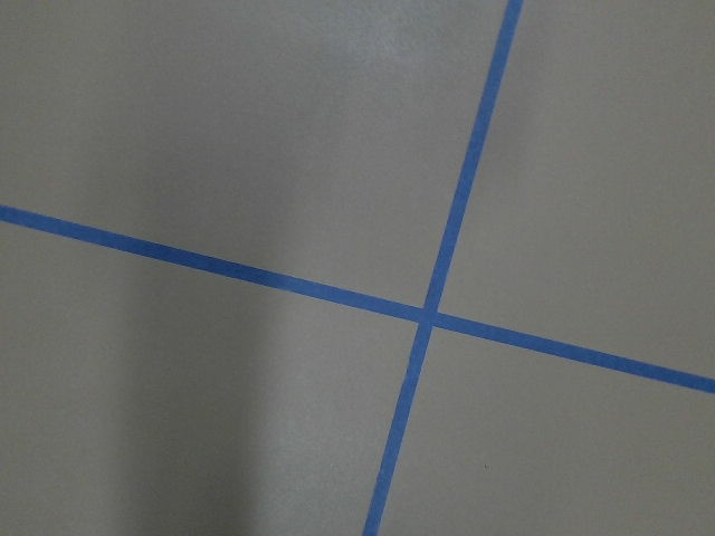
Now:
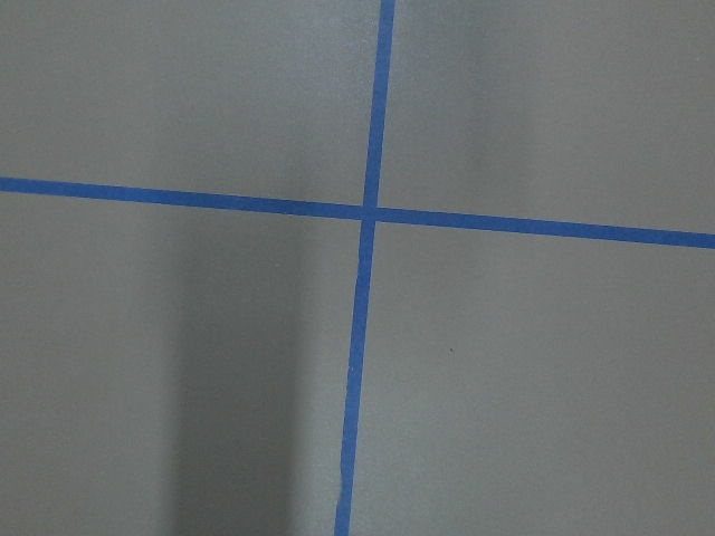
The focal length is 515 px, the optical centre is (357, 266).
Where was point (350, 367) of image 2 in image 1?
[381, 472]
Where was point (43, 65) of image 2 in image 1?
[92, 92]
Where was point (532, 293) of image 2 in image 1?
[576, 422]
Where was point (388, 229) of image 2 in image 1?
[445, 336]
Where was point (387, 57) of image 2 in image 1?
[475, 155]
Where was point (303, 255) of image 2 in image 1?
[352, 350]
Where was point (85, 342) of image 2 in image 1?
[101, 408]
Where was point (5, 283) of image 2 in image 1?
[16, 331]
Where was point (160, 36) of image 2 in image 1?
[232, 85]
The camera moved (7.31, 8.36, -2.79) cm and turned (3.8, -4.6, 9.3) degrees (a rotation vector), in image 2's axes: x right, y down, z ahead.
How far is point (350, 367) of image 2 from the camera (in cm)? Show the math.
In image 1: (381, 472)
Lens distortion: small
Without the rotation = (381, 472) rotated by (-3.8, 4.6, -9.3) degrees = (461, 505)
Parallax in y = 505 - 367 = 138 px
Pixels from centre = 505 - 266 = 239 px
Depth = (focal length * move down - pixels from centre * move ahead) / parallax = (515 * 8.36 - 239 * (-2.79)) / 138 = (4305.4 - (-666.81)) / 138 = 4972.21 / 138 = 36.0 cm
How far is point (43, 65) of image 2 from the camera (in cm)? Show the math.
In image 1: (92, 92)
Lens distortion: small
Without the rotation = (92, 92) rotated by (-3.8, 4.6, -9.3) degrees = (126, 174)
Parallax in y = 174 - 65 = 109 px
Pixels from centre = 174 - 266 = -92 px
Depth = (focal length * move down - pixels from centre * move ahead) / parallax = (515 * 8.36 - (-92) * (-2.79)) / 109 = (4305.4 - 256.68) / 109 = 4048.72 / 109 = 37.1 cm
